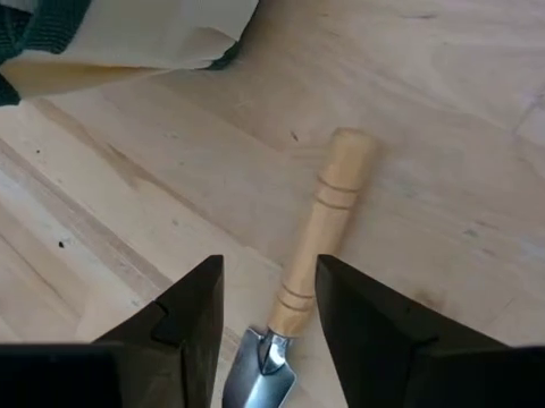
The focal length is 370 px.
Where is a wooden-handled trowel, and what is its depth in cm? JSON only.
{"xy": [261, 377], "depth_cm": 17.8}
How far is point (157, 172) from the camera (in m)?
0.199
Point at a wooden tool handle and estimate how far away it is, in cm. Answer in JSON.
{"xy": [342, 176], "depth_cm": 13.2}
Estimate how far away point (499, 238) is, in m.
0.129
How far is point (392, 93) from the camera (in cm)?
13.8
